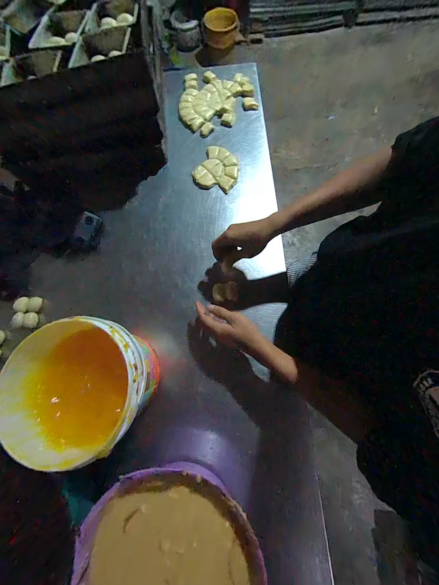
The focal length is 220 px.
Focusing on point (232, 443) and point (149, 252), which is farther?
point (149, 252)

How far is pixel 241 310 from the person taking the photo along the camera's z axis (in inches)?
20.45

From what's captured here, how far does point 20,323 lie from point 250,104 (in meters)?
0.886

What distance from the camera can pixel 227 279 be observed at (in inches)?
21.11

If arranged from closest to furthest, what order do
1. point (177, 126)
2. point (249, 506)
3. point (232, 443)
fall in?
point (249, 506), point (232, 443), point (177, 126)

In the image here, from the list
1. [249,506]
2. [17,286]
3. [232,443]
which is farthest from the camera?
[17,286]

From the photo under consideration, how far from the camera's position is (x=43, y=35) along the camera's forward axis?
1.667 ft

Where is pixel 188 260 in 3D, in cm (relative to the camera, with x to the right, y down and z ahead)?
(-8.3, -8.4, 57.0)

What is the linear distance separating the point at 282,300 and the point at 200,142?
529 mm

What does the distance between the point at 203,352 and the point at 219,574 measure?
13.62 inches

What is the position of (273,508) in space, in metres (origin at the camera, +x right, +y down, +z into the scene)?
(0.086, 0.340, 0.341)

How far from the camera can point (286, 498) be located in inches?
13.89

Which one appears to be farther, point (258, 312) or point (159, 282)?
point (159, 282)

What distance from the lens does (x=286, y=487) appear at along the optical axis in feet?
1.202

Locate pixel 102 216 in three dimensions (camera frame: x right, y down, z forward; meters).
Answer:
(-0.331, -0.215, 0.615)

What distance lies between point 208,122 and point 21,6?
0.511 m

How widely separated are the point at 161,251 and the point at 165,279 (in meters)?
0.082

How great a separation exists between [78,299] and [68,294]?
1.06 inches

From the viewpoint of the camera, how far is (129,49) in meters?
0.492

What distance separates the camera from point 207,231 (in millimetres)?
580

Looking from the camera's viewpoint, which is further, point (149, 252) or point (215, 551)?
point (149, 252)

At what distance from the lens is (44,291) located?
0.561m

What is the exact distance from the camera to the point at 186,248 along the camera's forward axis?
58.2 centimetres
